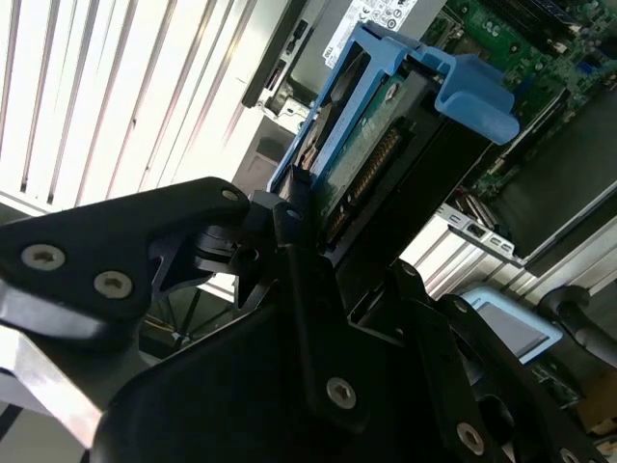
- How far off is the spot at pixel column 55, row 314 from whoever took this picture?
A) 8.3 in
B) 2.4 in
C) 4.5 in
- B)
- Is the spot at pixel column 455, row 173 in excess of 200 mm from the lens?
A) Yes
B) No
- B)
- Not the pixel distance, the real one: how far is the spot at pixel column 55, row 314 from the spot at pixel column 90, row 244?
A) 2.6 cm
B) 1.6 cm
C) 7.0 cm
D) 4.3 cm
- B)
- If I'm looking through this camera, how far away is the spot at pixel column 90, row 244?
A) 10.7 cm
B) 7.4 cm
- B)
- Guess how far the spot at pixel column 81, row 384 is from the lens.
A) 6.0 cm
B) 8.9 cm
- A)
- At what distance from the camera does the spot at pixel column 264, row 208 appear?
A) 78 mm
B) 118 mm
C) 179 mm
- B)
